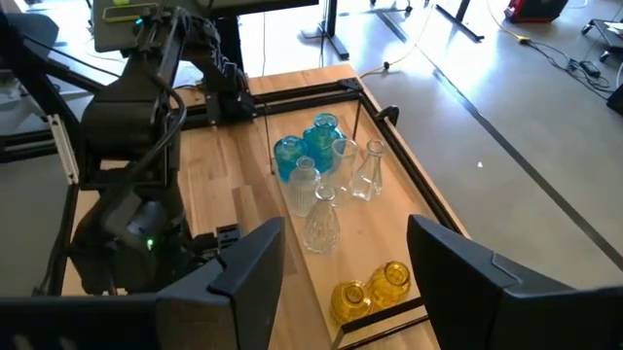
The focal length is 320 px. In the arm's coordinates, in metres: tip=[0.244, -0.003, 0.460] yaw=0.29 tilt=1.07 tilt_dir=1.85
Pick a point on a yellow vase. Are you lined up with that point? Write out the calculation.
Yellow vase: at (351, 302)
Spot straight below the gripper: below the picture
Gap right in the picture ≈ 0.041 m
Gap up in the picture ≈ 0.091 m
Picture right, in the arm's axes = (cos(yaw), sin(yaw)) = (cos(0.29), sin(0.29)) = (0.958, 0.286)
Picture up, in the arm's axes = (-sin(yaw), cos(yaw)) = (-0.286, 0.958)
Move = gap right × picture right + gap up × picture up = 0.041 × (0.958, 0.286) + 0.091 × (-0.286, 0.958) = (0.013, 0.099) m
New position = tip + move = (0.244, -0.003) + (0.013, 0.099) = (0.257, 0.096) m
Distance to move = √(0.013² + 0.099²) = 0.100 m
Lined up (within 0.02 m)? 0.100 ≥ 0.02, so no
